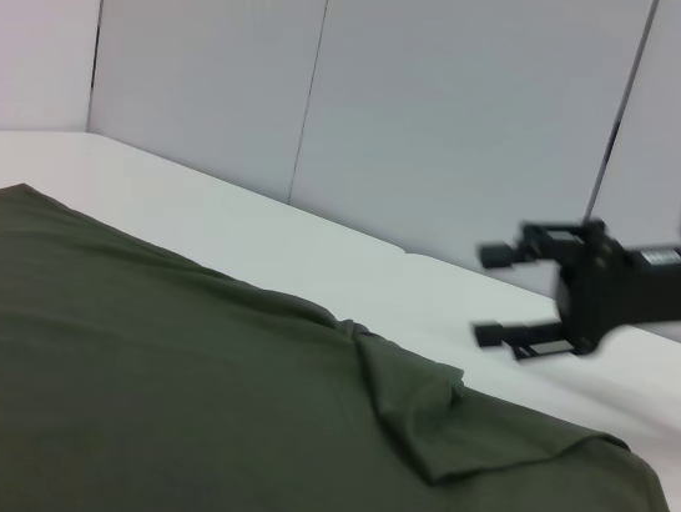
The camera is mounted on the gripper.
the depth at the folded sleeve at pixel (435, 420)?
around 51.2 cm

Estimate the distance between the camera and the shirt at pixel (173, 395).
around 46.9 cm

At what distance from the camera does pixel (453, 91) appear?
around 89.1 cm

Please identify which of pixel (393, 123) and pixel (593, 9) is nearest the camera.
pixel (593, 9)

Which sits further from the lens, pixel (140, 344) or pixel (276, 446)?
pixel (140, 344)

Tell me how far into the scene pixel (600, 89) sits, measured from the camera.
around 81.8 cm

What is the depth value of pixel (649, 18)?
around 78.6 cm

